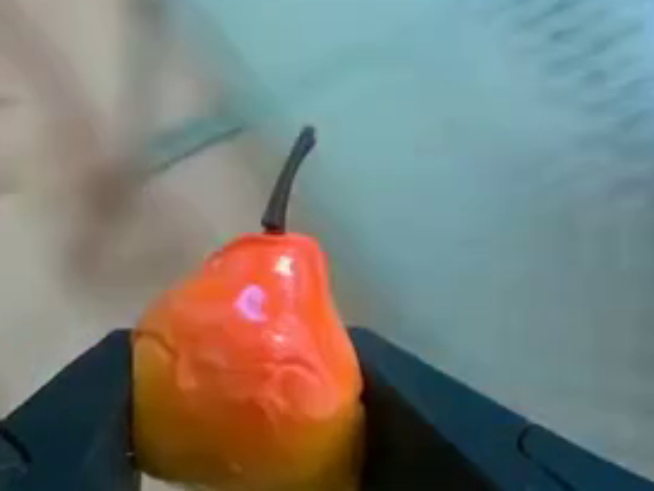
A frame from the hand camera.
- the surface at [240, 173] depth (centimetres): 35
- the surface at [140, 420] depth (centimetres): 9
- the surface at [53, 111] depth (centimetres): 34
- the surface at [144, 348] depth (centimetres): 9
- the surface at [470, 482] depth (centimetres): 7
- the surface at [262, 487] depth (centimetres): 9
